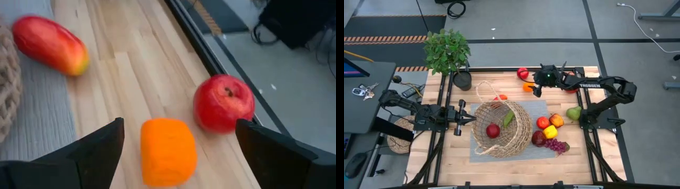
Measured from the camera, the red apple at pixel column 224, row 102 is 202mm away.
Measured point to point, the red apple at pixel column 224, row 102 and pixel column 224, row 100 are 3mm apart.
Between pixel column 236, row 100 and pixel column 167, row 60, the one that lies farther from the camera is pixel column 167, row 60.
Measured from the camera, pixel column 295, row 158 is 63mm away.
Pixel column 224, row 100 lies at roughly 203mm from the camera.
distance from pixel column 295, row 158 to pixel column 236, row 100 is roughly 146mm
